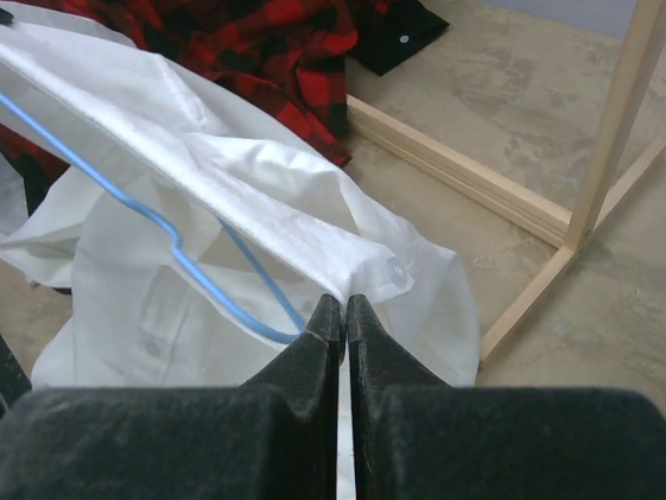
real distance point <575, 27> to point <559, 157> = 0.203 m.
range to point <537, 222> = 0.401 m.
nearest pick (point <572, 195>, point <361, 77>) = Point <572, 195>.
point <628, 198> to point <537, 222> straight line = 0.094 m.
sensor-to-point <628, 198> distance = 0.412 m.
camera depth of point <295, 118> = 0.486 m.
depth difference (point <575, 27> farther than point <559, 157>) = 0.087 m.
